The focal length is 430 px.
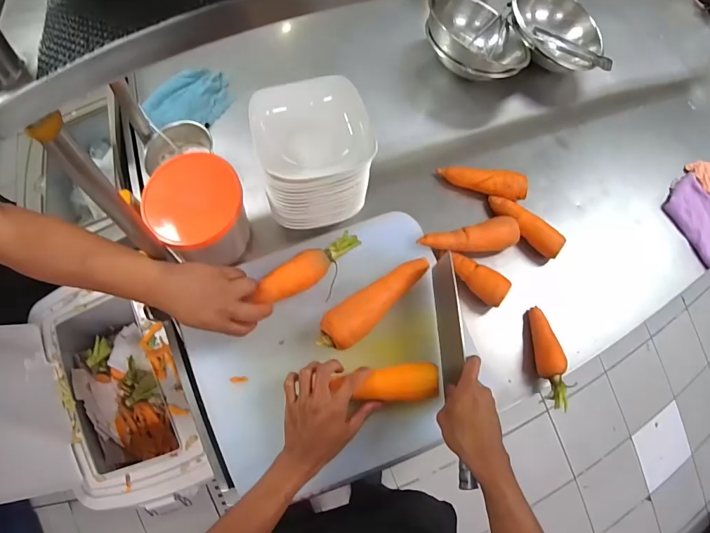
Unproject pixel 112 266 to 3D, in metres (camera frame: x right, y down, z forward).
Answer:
(-0.293, 0.002, 0.465)

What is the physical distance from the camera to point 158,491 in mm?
689

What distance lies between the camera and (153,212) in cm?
54.3

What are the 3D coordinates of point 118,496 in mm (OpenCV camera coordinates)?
(-468, 467, 685)

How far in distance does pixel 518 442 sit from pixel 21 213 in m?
1.536

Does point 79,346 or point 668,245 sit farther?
point 79,346

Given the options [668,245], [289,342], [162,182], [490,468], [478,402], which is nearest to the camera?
[490,468]

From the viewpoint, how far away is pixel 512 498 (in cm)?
39.4

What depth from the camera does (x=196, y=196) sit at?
1.784 ft

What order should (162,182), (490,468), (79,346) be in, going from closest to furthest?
(490,468) < (162,182) < (79,346)

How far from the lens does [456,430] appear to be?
0.466m

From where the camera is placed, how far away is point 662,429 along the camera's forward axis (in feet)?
4.433

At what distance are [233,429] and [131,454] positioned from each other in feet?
1.675

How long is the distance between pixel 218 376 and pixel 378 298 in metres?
0.253

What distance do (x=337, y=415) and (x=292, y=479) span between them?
9.9 cm

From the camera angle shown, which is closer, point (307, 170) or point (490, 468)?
point (490, 468)

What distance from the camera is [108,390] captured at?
2.845 feet

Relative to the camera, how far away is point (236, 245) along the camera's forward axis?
2.115 feet

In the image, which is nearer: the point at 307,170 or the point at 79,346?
the point at 307,170

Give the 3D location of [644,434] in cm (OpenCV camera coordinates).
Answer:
(115.4, 67.5, 134.1)

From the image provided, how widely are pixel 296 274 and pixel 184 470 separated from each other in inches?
17.99

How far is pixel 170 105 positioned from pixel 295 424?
632 mm

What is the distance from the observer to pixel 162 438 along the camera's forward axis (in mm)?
867
